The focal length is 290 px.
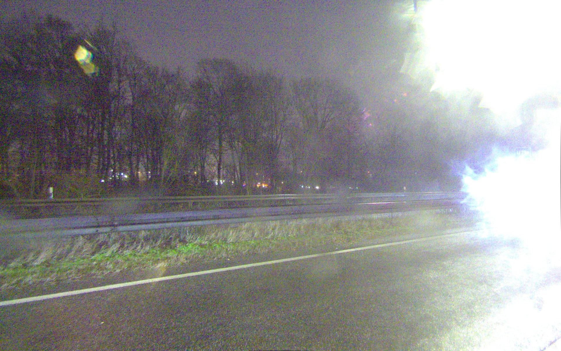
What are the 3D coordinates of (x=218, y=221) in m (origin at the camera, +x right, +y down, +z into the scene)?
(-1.36, 0.89, 6.07)

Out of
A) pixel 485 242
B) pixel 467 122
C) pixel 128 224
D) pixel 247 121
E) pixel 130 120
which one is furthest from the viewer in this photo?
pixel 467 122

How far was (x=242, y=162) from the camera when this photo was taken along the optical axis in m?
25.9

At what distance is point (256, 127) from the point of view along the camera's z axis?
25.2 metres

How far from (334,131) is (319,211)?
1650cm

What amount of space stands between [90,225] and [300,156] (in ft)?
62.6

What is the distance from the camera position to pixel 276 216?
679cm

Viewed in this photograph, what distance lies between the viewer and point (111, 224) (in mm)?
5115

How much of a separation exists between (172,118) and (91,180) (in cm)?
733

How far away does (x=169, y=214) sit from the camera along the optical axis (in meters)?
5.57

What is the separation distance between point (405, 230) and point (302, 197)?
42.1 ft

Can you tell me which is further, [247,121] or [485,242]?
[247,121]

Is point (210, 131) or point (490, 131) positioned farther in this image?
point (210, 131)

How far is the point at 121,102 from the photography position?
3705cm

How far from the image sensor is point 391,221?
8983mm

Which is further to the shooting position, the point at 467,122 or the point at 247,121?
the point at 467,122

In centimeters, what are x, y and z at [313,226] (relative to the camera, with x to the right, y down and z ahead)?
(80, 120, 743)

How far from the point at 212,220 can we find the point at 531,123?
1580cm

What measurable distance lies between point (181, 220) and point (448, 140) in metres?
65.8

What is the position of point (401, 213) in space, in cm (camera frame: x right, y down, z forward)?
(403, 117, 981)

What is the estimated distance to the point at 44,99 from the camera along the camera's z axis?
21.1 m

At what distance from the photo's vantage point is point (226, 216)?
6264 mm

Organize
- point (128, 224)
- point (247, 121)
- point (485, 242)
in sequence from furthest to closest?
point (247, 121) > point (485, 242) > point (128, 224)
